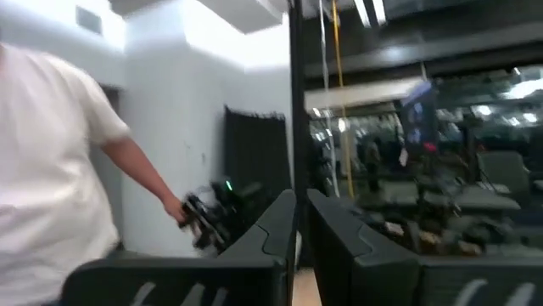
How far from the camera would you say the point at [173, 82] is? Roughly 3.30 m.
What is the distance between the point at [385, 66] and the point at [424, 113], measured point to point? approx 2.70 m
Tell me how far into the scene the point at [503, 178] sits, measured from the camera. Its depth is about 2.96 m.
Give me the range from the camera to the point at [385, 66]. Roughly 3.68 m from the viewpoint.
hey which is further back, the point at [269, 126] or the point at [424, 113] Farther: the point at [269, 126]
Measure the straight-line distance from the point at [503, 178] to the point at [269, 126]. approx 2.78 m
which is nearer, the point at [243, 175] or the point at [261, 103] The point at [243, 175] is closest.
